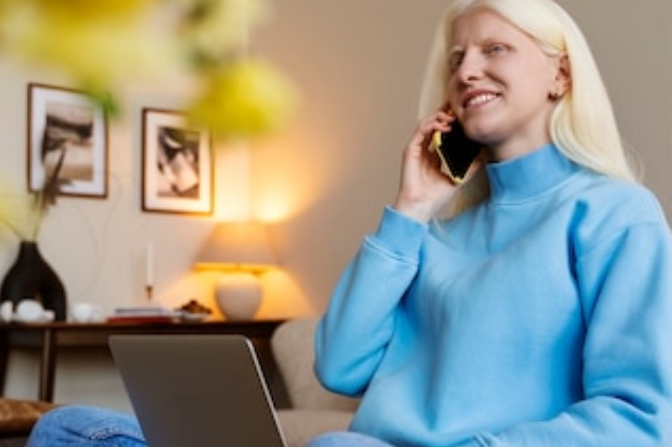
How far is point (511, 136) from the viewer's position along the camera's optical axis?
1680 mm

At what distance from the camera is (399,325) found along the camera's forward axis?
172cm

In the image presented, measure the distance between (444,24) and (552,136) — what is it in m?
0.28

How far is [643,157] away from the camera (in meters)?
3.30

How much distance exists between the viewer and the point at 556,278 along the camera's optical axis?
1469 mm

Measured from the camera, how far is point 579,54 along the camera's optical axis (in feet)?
5.49

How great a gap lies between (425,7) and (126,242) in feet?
5.41

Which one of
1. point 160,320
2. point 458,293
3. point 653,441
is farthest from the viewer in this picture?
point 160,320

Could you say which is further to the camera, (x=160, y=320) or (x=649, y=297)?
(x=160, y=320)

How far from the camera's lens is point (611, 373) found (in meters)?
1.34

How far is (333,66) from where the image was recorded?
4653mm

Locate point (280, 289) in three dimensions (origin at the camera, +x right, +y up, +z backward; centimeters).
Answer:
(-24, -29, -498)

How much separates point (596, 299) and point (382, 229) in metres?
0.38

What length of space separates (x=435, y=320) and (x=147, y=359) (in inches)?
16.1

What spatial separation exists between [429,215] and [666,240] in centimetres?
43

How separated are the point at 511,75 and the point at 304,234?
3239mm

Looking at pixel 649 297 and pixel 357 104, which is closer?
pixel 649 297

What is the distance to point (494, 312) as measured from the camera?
1475mm

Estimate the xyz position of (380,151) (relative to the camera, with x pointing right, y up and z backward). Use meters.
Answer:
(0.17, 0.28, -4.40)

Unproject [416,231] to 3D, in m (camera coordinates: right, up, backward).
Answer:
(0.12, -0.01, -1.70)

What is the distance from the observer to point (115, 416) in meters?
1.69

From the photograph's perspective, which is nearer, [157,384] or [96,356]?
[157,384]

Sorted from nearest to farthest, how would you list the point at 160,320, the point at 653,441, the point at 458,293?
the point at 653,441
the point at 458,293
the point at 160,320
